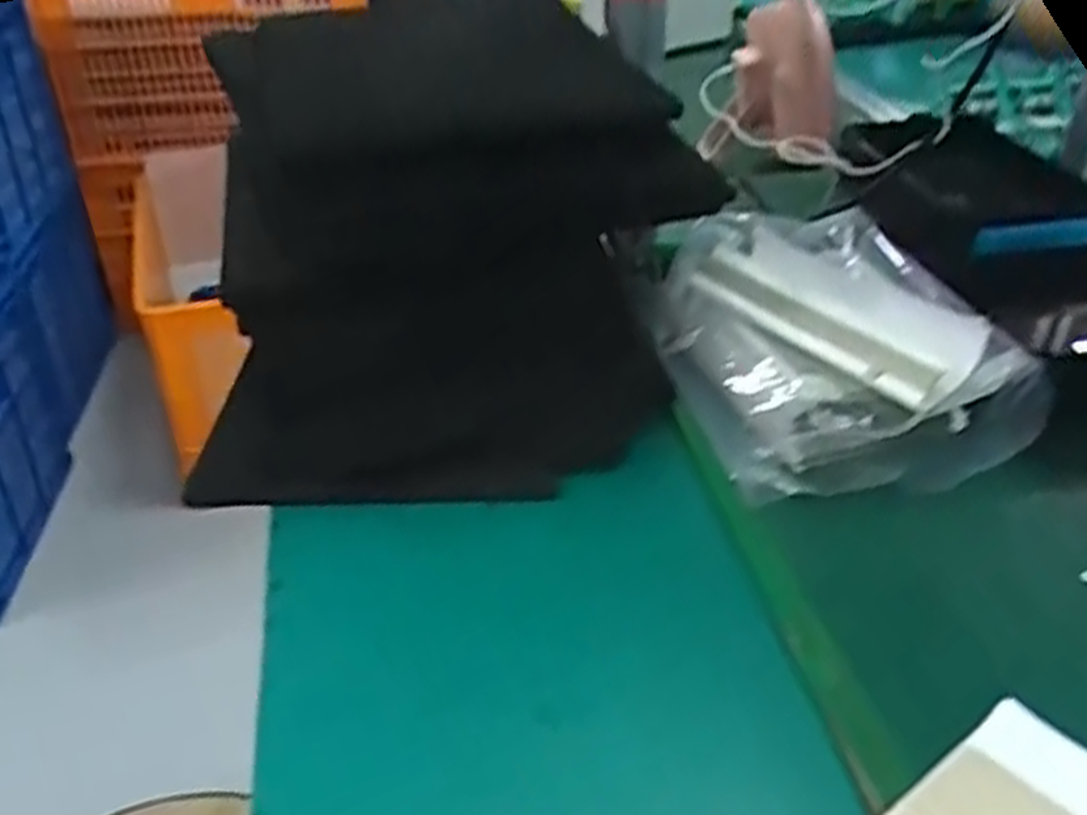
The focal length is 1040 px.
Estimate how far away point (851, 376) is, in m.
0.72
